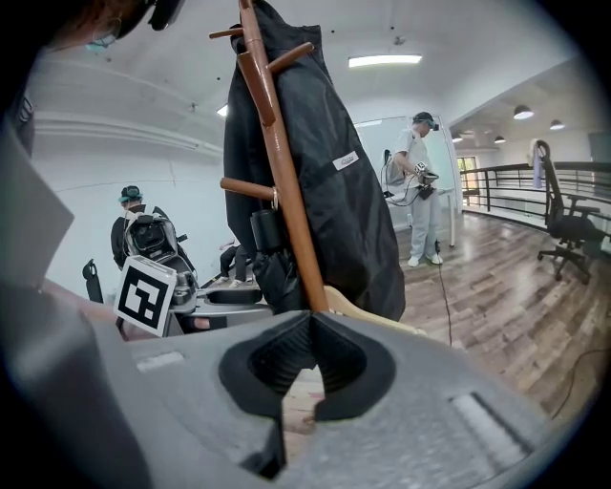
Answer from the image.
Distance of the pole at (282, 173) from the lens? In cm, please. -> 17.7
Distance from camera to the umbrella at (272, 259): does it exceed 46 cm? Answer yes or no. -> no
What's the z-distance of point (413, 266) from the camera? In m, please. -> 1.478
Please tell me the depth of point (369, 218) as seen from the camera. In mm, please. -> 203
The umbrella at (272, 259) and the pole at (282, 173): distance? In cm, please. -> 11.6
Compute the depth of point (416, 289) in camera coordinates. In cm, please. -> 114.2
